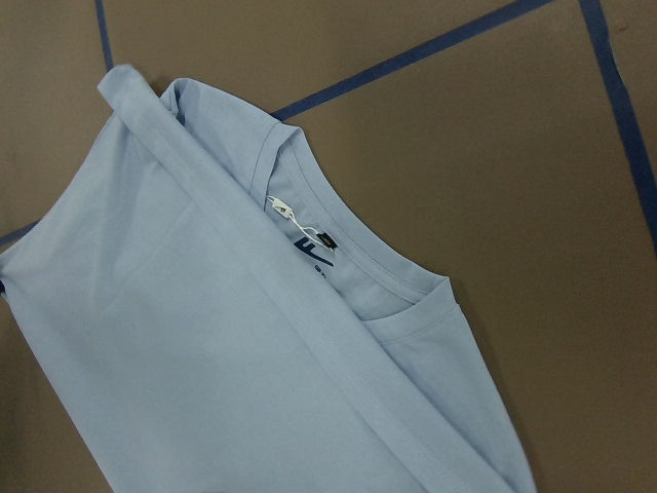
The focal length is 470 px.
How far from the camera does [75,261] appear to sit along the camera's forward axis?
477mm

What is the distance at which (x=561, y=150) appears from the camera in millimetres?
281

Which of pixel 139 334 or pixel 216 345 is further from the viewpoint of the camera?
pixel 139 334

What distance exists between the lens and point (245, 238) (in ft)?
1.246

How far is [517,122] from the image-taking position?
0.292 meters

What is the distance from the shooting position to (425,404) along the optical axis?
1.027 ft

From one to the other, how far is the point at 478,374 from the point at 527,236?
0.091 meters

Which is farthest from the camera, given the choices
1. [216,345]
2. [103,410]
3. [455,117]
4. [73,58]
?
[73,58]

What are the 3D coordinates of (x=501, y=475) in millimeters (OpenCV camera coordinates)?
(105, 141, 291)

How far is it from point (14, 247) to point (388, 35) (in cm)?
45.7

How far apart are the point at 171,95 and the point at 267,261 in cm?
17.8

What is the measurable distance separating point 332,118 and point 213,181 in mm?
116

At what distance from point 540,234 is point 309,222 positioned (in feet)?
0.520

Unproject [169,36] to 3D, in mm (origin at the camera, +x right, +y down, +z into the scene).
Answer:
(-144, -188, 428)

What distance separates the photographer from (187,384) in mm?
406

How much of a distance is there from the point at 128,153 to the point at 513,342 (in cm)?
36.9

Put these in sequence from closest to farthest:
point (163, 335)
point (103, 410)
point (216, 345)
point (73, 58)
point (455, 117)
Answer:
point (455, 117) → point (216, 345) → point (163, 335) → point (103, 410) → point (73, 58)

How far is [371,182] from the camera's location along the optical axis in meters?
0.335

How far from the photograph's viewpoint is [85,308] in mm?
468

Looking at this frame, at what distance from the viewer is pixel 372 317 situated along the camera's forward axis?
333mm

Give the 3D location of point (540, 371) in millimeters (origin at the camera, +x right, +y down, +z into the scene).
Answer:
(126, 76, 284)

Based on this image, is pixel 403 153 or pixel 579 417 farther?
pixel 403 153
